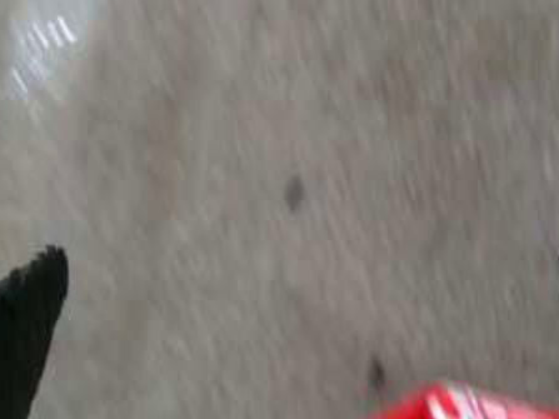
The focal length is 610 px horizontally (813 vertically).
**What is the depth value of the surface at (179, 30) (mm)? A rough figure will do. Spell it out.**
two hundred thirty-five millimetres

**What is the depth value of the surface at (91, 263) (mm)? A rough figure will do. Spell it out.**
two hundred forty-five millimetres

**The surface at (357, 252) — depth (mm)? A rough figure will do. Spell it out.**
two hundred one millimetres

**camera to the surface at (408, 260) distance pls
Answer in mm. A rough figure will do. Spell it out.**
one hundred ninety-four millimetres

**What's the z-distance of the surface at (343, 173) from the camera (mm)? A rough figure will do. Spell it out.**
two hundred five millimetres

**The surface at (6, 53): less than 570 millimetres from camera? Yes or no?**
yes

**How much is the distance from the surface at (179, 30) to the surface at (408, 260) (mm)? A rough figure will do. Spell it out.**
one hundred nine millimetres

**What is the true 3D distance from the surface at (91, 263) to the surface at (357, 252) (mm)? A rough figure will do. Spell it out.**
one hundred ten millimetres

